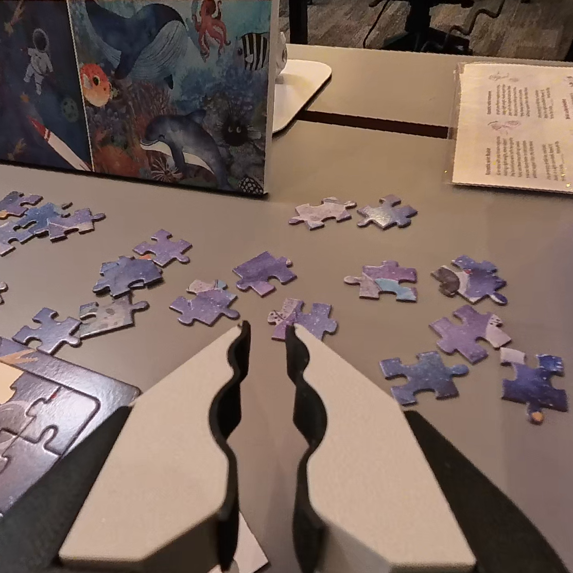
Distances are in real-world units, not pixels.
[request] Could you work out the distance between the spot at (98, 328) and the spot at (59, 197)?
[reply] 16.0cm
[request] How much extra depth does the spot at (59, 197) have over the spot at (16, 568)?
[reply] 28.9cm
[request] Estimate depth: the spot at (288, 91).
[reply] 44.6cm
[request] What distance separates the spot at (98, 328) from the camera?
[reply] 23.5cm
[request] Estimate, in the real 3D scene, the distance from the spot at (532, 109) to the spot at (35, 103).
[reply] 40.7cm
